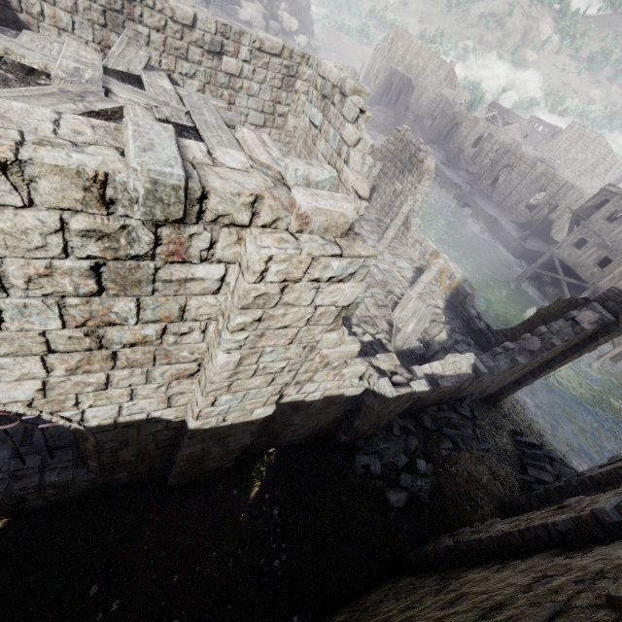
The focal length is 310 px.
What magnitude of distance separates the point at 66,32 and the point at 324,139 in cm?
716

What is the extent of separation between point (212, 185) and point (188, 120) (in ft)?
15.3

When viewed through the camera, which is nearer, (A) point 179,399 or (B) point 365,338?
(A) point 179,399

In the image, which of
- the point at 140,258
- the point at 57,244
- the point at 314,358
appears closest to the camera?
the point at 57,244

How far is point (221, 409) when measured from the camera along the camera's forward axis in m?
4.62

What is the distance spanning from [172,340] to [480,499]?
1131cm

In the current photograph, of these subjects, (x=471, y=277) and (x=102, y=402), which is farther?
(x=471, y=277)

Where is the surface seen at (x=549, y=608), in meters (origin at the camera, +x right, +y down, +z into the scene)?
(2.36, 2.95, 3.08)

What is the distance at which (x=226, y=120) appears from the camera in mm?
7613

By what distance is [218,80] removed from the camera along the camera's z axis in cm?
979

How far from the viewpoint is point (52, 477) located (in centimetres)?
534

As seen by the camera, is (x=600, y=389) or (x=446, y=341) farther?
(x=600, y=389)

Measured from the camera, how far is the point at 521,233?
127 feet

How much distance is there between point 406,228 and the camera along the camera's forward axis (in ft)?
65.0

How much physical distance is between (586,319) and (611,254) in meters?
20.6

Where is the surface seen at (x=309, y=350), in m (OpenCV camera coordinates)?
(-0.02, 0.53, 4.17)

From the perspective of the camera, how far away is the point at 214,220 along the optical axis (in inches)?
97.7

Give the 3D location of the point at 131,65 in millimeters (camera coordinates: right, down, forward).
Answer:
(-4122, -5641, 7148)

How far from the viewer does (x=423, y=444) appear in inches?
426

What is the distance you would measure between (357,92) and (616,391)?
2939 cm

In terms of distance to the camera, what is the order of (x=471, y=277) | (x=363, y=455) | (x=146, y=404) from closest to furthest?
(x=146, y=404) → (x=363, y=455) → (x=471, y=277)

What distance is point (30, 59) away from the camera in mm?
5102

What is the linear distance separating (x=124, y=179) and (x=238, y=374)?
102 inches
